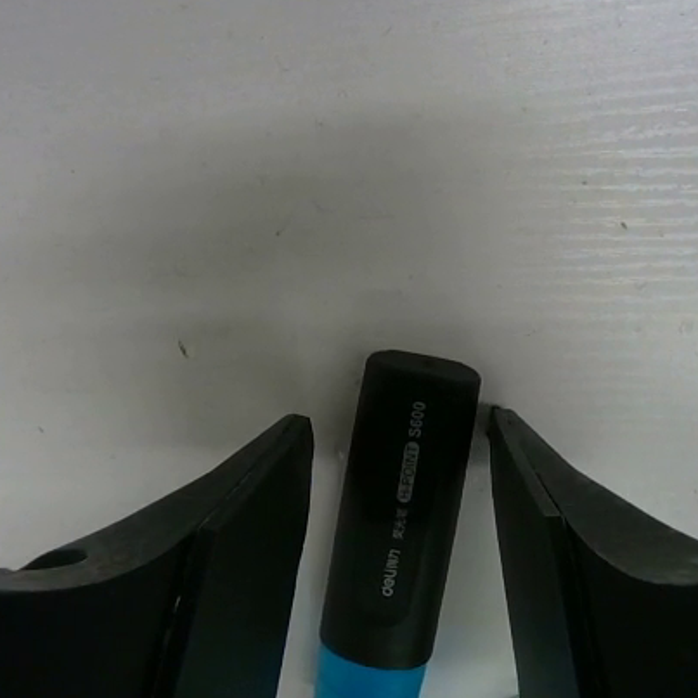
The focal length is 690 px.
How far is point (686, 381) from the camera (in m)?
0.144
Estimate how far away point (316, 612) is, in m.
0.174
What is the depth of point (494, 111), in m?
0.128
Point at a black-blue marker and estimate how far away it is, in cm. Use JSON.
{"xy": [418, 402], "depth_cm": 13.8}
